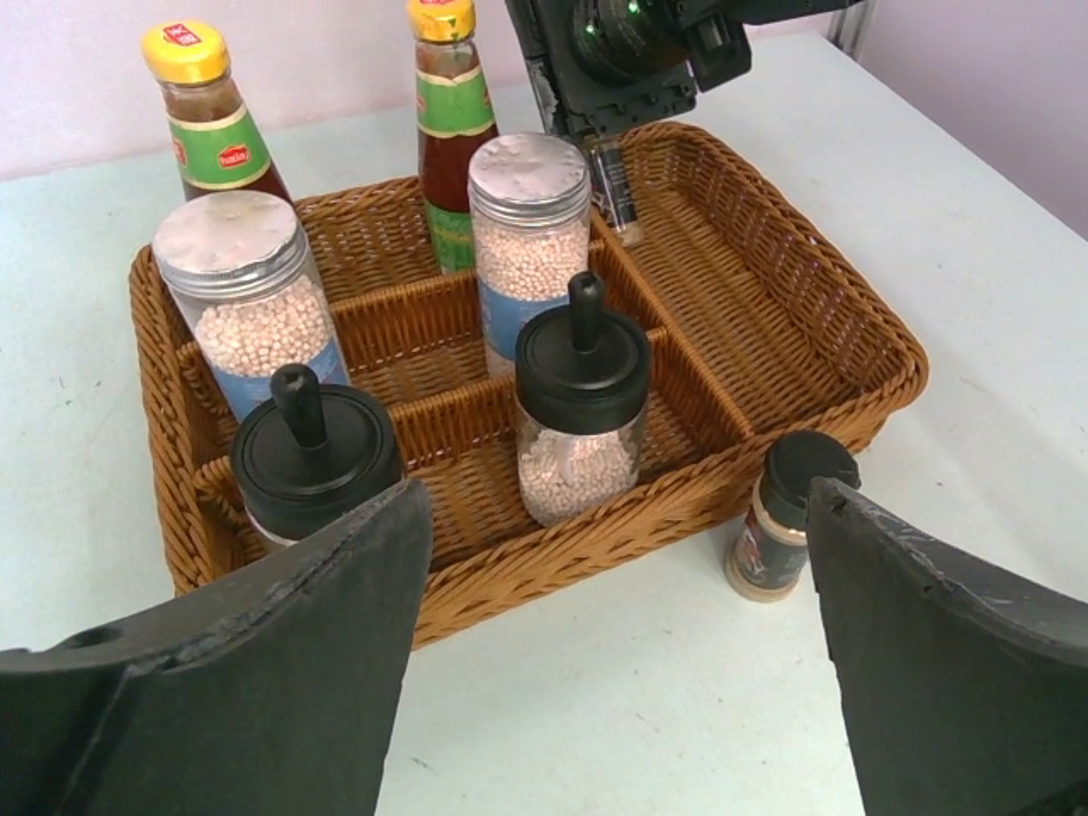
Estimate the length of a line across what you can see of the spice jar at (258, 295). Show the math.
Physical size ≈ 5.6 cm
Opposite edges: (185, 320), (317, 275)
Size in pixels = √((317 - 185)² + (320 - 275)²) = 139 px
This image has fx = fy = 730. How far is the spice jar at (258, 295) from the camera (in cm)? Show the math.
Depth = focal length × physical size / size in pixels = 730 × 5.6 / 139 = 29.4 cm
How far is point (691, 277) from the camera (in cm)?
52.5
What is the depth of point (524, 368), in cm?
32.1
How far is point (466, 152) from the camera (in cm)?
39.9
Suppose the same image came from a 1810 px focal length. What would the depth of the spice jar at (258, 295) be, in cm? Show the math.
Depth = focal length × physical size / size in pixels = 1810 × 5.6 / 139 = 72.9 cm
